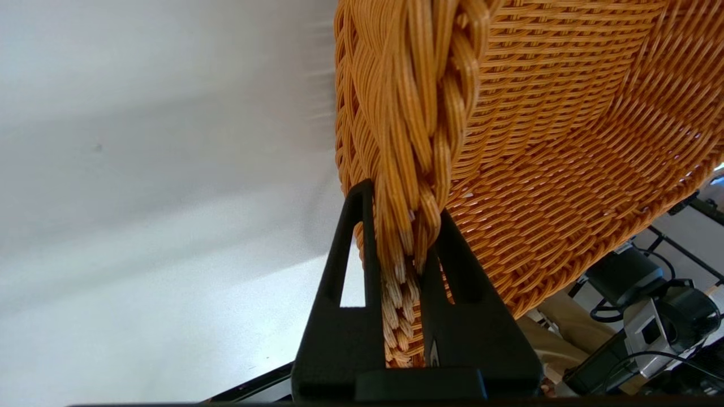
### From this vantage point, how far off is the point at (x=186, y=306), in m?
Close to 0.228 meters.

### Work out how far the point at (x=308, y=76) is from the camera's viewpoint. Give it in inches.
That's 6.6 inches.

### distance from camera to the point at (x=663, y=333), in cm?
The point at (x=663, y=333) sits about 53.3 centimeters away.

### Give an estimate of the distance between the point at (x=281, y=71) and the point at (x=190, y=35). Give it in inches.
Around 1.5 inches, point to point.

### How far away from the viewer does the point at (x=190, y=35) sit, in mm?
135 millimeters or so.

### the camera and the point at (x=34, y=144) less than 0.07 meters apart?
No.

